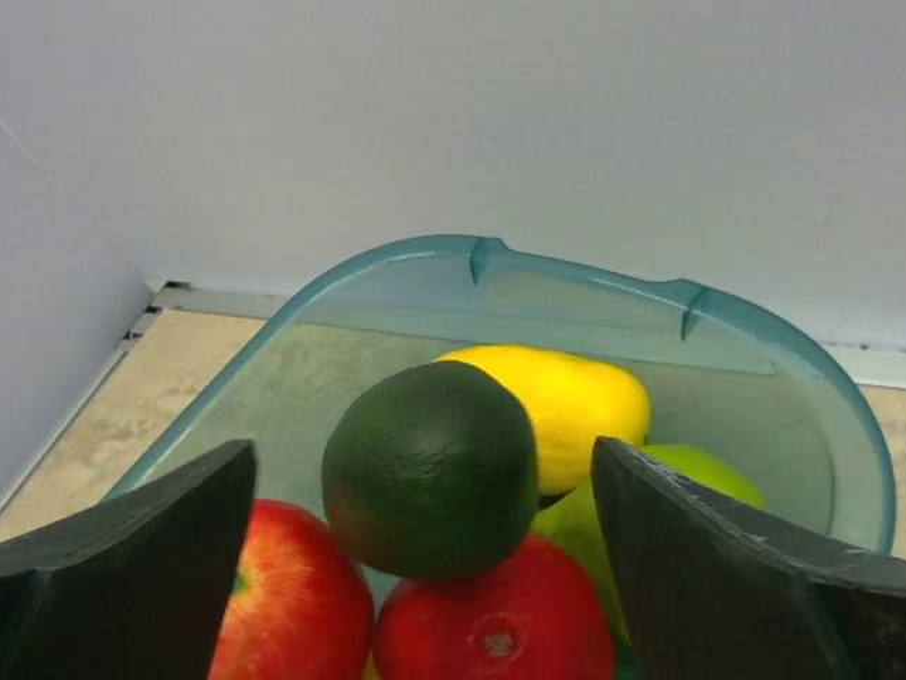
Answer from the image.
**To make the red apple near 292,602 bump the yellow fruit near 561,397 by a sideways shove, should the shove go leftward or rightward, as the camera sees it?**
rightward

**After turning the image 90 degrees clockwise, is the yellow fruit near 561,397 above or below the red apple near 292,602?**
below

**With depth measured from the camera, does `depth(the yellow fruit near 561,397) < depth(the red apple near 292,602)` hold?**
no

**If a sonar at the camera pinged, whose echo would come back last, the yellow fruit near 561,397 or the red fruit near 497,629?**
the yellow fruit

